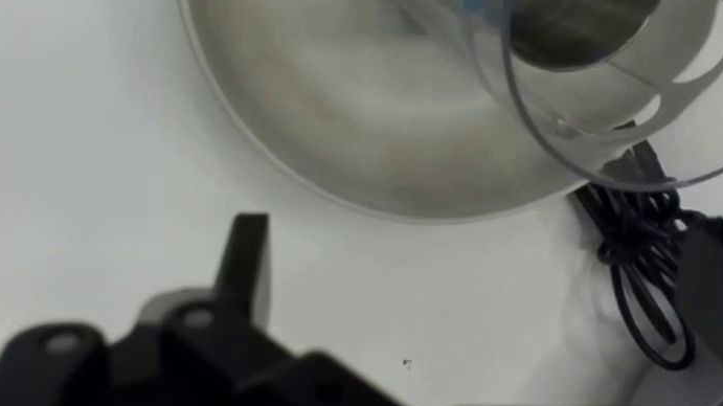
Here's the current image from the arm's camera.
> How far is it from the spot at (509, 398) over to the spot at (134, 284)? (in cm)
About 21.3 cm.
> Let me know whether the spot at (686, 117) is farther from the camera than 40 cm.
Nope
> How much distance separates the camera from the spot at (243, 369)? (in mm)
Around 100 mm.
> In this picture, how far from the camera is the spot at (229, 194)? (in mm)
342 mm, roughly.
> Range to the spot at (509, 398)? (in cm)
43.1 cm or so.
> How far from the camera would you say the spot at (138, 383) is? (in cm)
11.1 cm, roughly.
